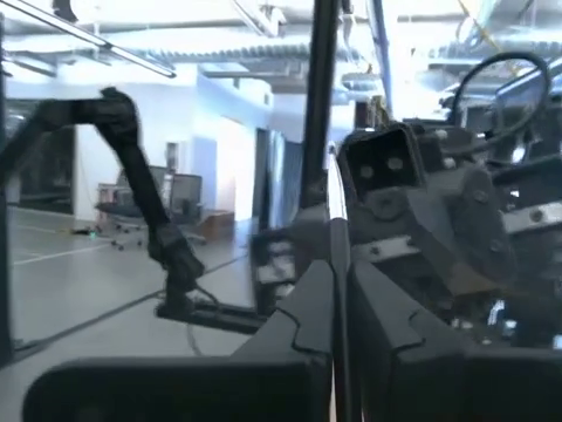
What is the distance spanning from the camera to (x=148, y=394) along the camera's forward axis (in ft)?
0.117

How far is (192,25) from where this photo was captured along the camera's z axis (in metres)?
4.620

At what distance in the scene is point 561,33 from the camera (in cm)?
358.1

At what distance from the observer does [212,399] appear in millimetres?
36

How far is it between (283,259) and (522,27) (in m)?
4.548

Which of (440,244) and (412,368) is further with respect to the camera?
(440,244)

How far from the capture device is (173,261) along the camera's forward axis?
2.270ft

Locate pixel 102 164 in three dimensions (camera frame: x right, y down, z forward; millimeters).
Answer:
(-2539, -659, 5559)

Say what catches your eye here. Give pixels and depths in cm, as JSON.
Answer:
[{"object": "thin brush", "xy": [340, 246], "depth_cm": 10.7}]

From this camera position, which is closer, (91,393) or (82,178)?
(91,393)

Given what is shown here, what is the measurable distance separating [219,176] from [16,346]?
354.0 centimetres

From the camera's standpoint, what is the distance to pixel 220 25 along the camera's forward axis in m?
4.599

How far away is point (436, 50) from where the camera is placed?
422.4cm

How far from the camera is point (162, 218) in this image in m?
0.685

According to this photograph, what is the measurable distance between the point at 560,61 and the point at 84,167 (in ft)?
19.108

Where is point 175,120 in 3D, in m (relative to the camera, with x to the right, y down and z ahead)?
(-1.429, -1.229, 5.248)

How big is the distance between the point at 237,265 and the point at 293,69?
9.620 feet
